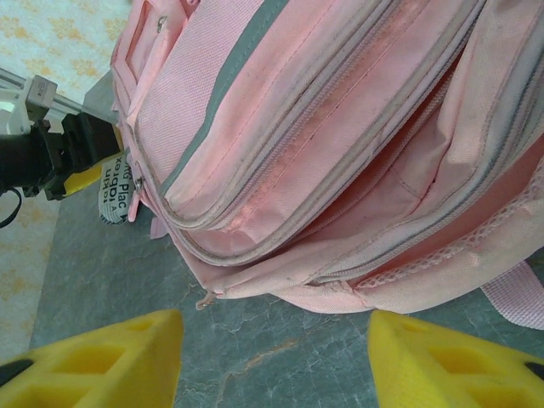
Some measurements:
Tell me: does a rightward step of the gripper take it toward the strap at pixel (514, 292)?
(A) Yes (B) No
(A) Yes
which way should the gripper go, right or left, to give the pink backpack at pixel (335, 155) more room?
(A) right (B) left
(B) left
Say whether the pink backpack at pixel (335, 155) appears up or down from the strap at pixel (514, 292) in the image.
(A) down (B) up
(B) up
